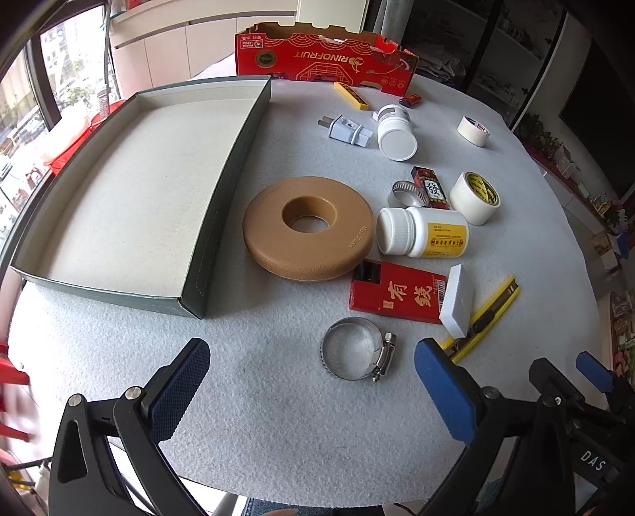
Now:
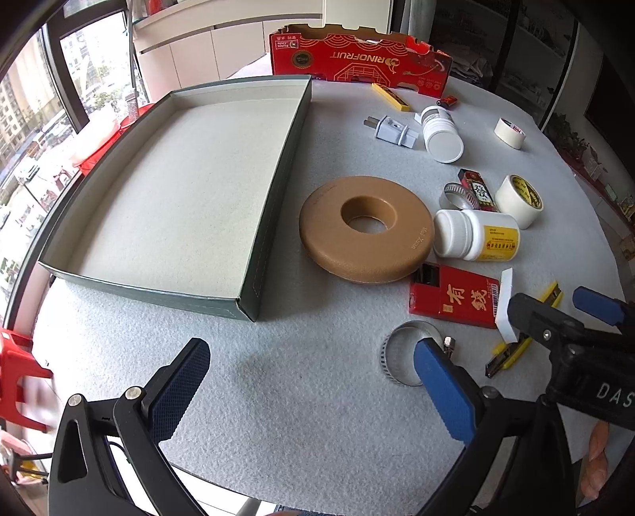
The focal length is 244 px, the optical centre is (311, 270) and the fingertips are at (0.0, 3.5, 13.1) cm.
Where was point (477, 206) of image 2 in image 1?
[427, 204]
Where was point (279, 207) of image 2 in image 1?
[226, 209]
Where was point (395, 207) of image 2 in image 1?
[337, 206]
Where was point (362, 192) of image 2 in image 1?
[305, 192]
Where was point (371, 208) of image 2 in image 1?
[314, 207]
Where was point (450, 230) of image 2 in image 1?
[391, 227]
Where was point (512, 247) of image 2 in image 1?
[460, 243]
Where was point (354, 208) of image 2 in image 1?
[298, 208]
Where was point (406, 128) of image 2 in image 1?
[361, 127]
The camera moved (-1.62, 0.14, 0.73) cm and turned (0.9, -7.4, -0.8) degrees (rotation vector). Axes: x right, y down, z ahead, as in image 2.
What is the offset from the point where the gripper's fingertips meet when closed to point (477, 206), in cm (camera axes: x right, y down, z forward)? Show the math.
In image 1: (427, 204)
Lens distortion: too large to triangulate
Estimated depth ≈ 16.2 cm
Right of the camera ≈ 13.7 cm
Down from the camera ≈ -5.3 cm
Offset = (right, down, depth) − fingertips = (13.7, -5.3, 16.2) − (0.0, 3.5, 13.1) = (13.7, -8.8, 3.1) cm
Between the fingers? no
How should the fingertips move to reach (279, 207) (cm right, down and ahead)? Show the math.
In image 1: (226, 209)
Lens distortion: too large to triangulate
Estimated depth ≈ 16.0 cm
Right of the camera ≈ -2.2 cm
Down from the camera ≈ -4.3 cm
Offset = (right, down, depth) − fingertips = (-2.2, -4.3, 16.0) − (0.0, 3.5, 13.1) = (-2.2, -7.8, 2.9) cm
Between the fingers? no
